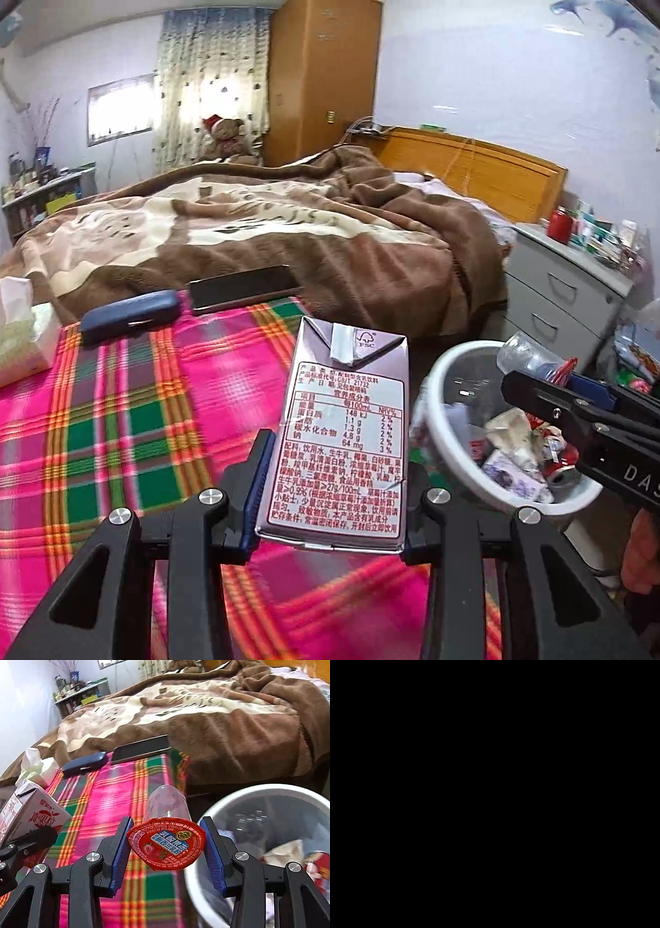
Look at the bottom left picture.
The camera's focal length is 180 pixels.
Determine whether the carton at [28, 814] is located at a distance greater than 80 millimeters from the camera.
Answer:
yep
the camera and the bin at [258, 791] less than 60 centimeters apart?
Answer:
yep
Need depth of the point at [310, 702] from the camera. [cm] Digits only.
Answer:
47.1
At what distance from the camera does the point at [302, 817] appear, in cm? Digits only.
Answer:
23.8
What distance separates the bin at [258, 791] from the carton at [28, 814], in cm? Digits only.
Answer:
30.2
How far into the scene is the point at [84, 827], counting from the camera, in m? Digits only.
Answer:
0.302
